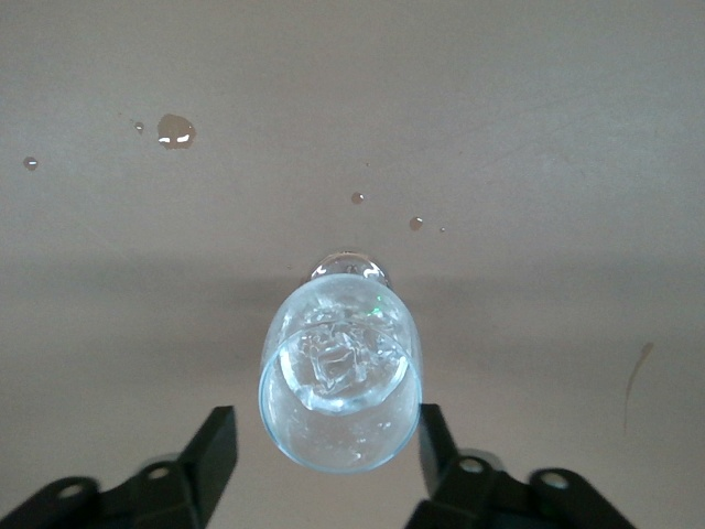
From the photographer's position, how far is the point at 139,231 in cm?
35.1

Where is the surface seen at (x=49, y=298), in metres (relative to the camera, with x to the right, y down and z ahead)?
(-0.260, 0.027, 0.359)

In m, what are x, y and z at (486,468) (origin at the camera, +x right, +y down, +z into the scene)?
(0.034, 0.052, 0.109)

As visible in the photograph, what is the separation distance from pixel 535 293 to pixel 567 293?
27mm

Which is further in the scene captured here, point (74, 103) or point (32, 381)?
point (32, 381)

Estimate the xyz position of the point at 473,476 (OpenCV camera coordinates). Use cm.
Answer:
(3.0, 5.3, 10.6)

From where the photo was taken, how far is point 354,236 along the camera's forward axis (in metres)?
0.35

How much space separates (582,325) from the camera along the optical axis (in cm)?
36.1

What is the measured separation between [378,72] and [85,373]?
35.5 centimetres

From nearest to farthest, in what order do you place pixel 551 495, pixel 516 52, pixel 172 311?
1. pixel 551 495
2. pixel 516 52
3. pixel 172 311

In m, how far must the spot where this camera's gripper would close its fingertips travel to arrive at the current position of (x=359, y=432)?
0.02

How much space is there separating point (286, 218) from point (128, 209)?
0.13 m

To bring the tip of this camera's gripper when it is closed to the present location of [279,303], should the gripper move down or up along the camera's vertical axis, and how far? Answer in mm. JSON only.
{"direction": "up", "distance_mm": 28}

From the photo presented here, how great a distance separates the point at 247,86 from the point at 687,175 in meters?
0.36

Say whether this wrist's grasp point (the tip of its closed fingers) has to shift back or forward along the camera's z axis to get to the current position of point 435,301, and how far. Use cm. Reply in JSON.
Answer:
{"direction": "forward", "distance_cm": 19.5}

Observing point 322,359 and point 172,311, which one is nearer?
point 322,359

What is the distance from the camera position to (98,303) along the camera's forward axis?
1.181 ft

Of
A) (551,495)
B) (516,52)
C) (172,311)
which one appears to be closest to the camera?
(551,495)

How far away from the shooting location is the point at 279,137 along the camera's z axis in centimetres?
33.9

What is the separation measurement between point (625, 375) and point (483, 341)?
0.13 m

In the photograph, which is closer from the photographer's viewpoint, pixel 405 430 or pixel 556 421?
pixel 405 430

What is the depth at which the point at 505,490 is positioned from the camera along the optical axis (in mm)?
107

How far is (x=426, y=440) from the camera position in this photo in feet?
0.43

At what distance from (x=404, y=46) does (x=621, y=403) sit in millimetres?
354

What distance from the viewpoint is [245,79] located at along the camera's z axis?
333 mm

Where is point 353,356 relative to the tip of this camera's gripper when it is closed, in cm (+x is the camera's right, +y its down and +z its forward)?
(1.0, -2.0, 2.4)

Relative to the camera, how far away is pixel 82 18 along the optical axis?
0.33 meters
